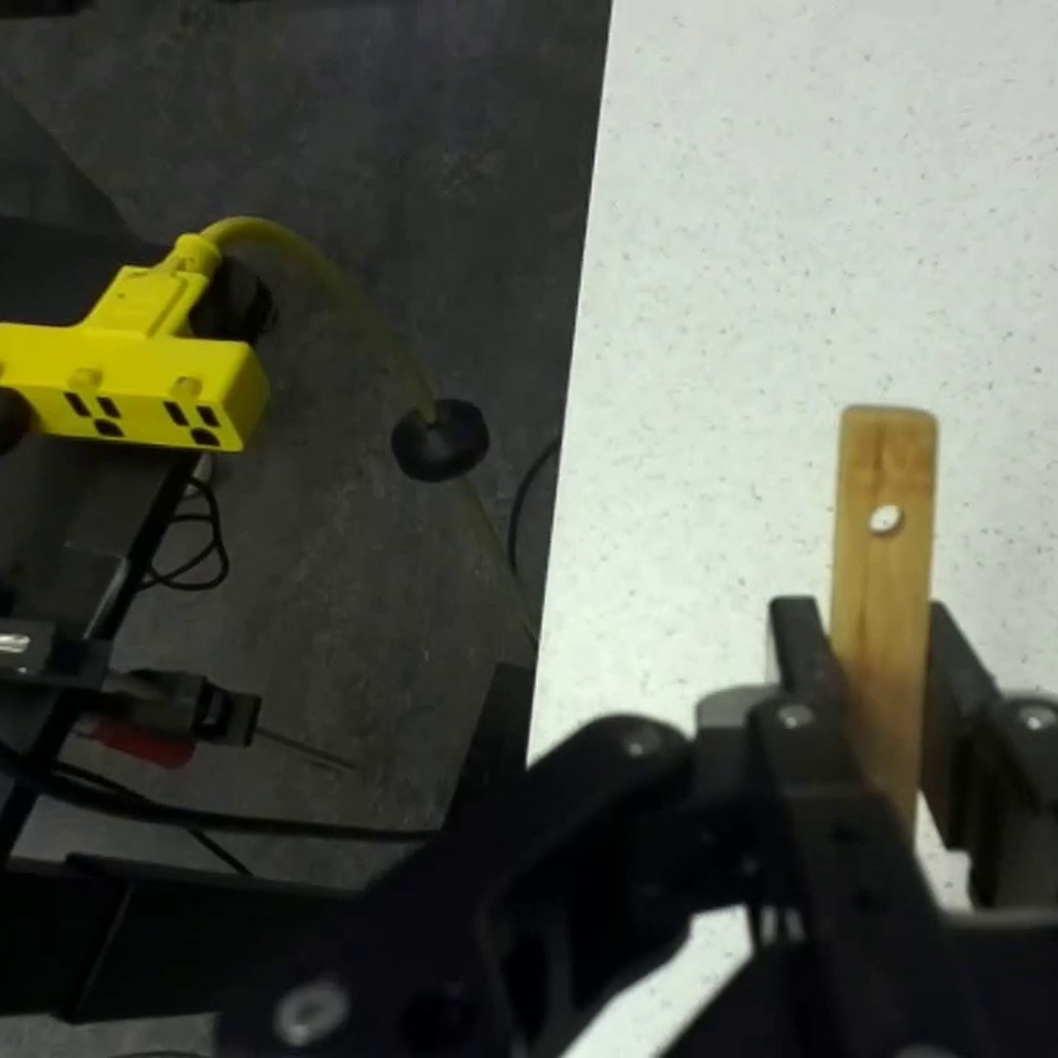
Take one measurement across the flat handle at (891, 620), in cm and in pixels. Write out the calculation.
Real size ≈ 1.3 cm
Edges: (829, 618), (929, 622)
Apparent size = √((929 - 829)² + (622 - 618)²) = 100 px
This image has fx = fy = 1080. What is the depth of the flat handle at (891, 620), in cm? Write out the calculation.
Depth = focal length × real size / apparent size = 1080 × 1.3 / 100 = 14.0 cm
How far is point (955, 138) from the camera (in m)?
0.42
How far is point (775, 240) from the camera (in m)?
0.42
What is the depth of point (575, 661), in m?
0.37
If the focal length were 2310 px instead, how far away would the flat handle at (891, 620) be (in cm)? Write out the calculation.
Depth = focal length × real size / apparent size = 2310 × 1.3 / 100 = 30.0 cm
